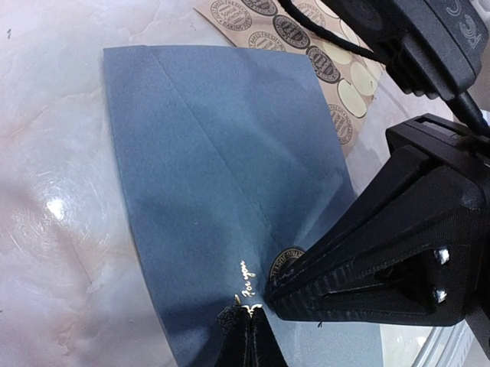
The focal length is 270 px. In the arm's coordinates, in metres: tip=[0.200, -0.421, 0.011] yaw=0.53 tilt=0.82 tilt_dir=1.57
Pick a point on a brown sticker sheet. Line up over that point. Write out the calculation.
Brown sticker sheet: pixel (253, 23)
Spot straight below the gripper: (243, 315)
Offset right in the picture ≈ 0.008 m
Offset up in the picture ≈ 0.144 m
Picture right, in the arm's axes = (cos(yaw), sin(yaw)) = (cos(0.53), sin(0.53)) = (0.863, 0.506)
Picture up, in the arm's axes = (-sin(yaw), cos(yaw)) = (-0.506, 0.863)
Move = offset right × picture right + offset up × picture up = 0.008 × (0.863, 0.506) + 0.144 × (-0.506, 0.863) = (-0.066, 0.128) m
Goal = tip + move = (0.200, -0.421) + (-0.066, 0.128) = (0.134, -0.293) m
Distance to move = √((-0.066)² + 0.128²) = 0.144 m
Lined up before moving (within 0.02 m)? 0.144 ≥ 0.02, so no
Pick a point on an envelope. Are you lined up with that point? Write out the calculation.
Envelope: pixel (233, 173)
Spot straight below the gripper: (243, 315)
Offset right in the picture ≈ -0.004 m
Offset up in the picture ≈ 0.056 m
Picture right, in the arm's axes = (cos(yaw), sin(yaw)) = (cos(0.53), sin(0.53)) = (0.863, 0.506)
Picture up, in the arm's axes = (-sin(yaw), cos(yaw)) = (-0.506, 0.863)
Move = offset right × picture right + offset up × picture up = -0.004 × (0.863, 0.506) + 0.056 × (-0.506, 0.863) = (-0.032, 0.046) m
Goal = tip + move = (0.200, -0.421) + (-0.032, 0.046) = (0.168, -0.375) m
Distance to move = √((-0.032)² + 0.046²) = 0.056 m
Lined up (within 0.02 m)? 0.056 ≥ 0.02, so no
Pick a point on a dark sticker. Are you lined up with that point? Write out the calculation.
Dark sticker: pixel (286, 28)
Spot straight below the gripper: (243, 315)
Offset right in the picture ≈ 0.030 m
Offset up in the picture ≈ 0.150 m
Picture right, in the arm's axes = (cos(yaw), sin(yaw)) = (cos(0.53), sin(0.53)) = (0.863, 0.506)
Picture up, in the arm's axes = (-sin(yaw), cos(yaw)) = (-0.506, 0.863)
Move = offset right × picture right + offset up × picture up = 0.030 × (0.863, 0.506) + 0.150 × (-0.506, 0.863) = (-0.050, 0.145) m
Goal = tip + move = (0.200, -0.421) + (-0.050, 0.145) = (0.150, -0.276) m
Distance to move = √((-0.050)² + 0.145²) = 0.153 m
Lined up (within 0.02 m)? 0.153 ≥ 0.02, so no
